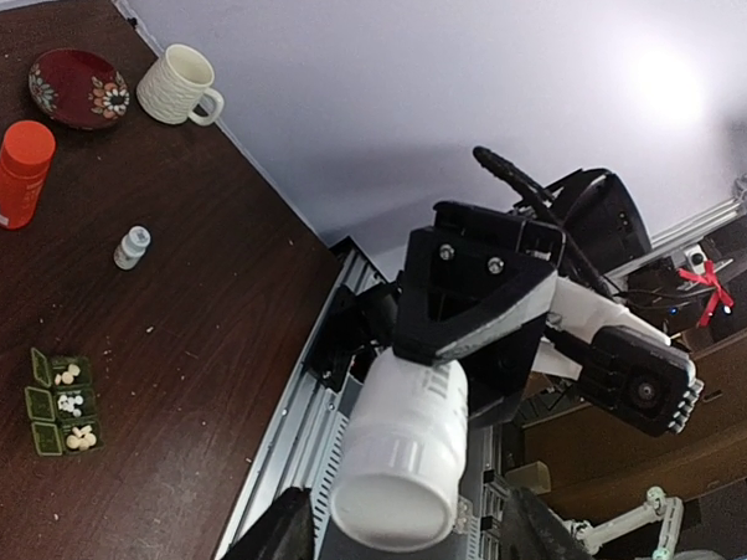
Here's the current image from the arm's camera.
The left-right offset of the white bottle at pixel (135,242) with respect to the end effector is 28 centimetres to the left.
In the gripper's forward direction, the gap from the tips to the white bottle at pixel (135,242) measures 30 centimetres.
